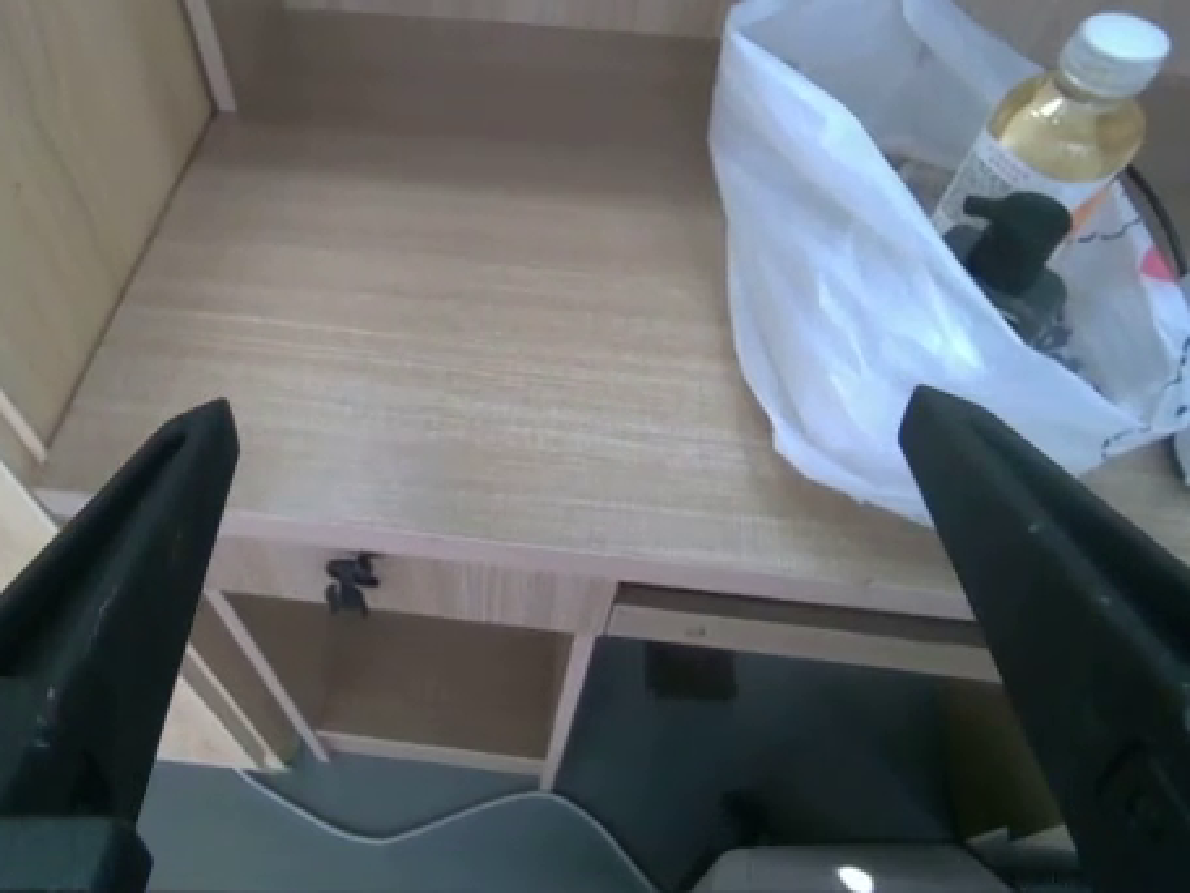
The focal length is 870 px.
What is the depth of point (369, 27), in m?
0.695
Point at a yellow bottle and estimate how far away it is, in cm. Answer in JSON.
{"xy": [1063, 134], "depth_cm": 40.9}
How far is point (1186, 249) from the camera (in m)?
0.566
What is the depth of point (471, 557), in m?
0.454
